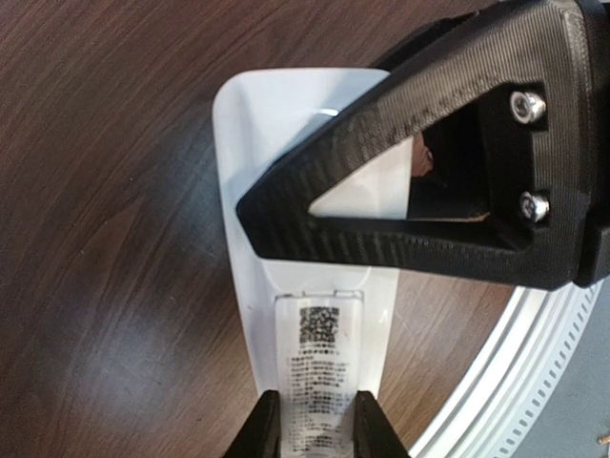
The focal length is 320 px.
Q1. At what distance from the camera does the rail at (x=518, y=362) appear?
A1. approx. 23.3 cm

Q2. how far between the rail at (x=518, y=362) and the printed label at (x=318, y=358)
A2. approx. 24.7 cm

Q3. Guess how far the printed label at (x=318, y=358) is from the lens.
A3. approx. 8.5 cm

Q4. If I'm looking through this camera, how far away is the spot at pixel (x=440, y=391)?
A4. approx. 21.9 cm

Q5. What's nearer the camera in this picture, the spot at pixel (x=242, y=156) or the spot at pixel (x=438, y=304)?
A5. the spot at pixel (x=242, y=156)

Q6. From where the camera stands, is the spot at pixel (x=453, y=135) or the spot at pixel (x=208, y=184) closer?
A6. the spot at pixel (x=453, y=135)

